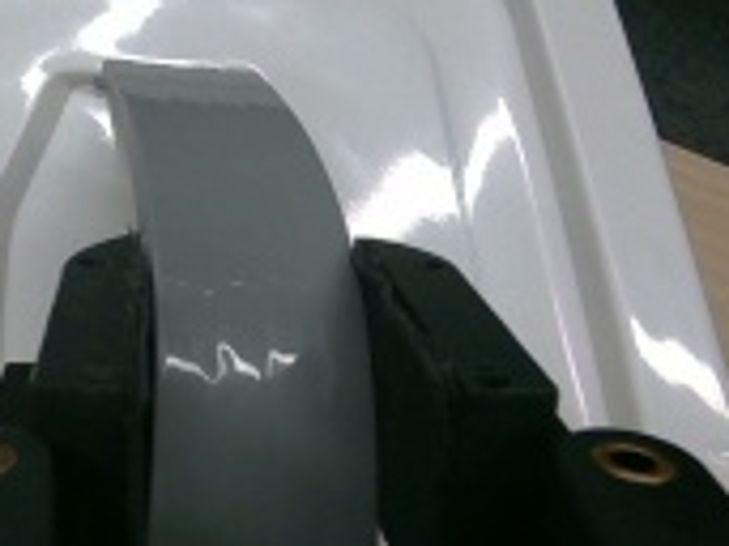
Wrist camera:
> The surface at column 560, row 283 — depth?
200 mm or so.
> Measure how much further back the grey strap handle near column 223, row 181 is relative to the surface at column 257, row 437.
Approximately 26 mm.
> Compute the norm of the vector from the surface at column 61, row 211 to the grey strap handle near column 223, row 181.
Roughly 82 mm in a straight line.
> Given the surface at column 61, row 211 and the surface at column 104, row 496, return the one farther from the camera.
The surface at column 61, row 211 sits farther back.
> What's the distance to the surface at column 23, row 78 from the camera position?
About 194 mm from the camera.
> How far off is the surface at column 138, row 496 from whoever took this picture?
77 mm.
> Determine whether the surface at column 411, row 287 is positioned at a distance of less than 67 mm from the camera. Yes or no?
no
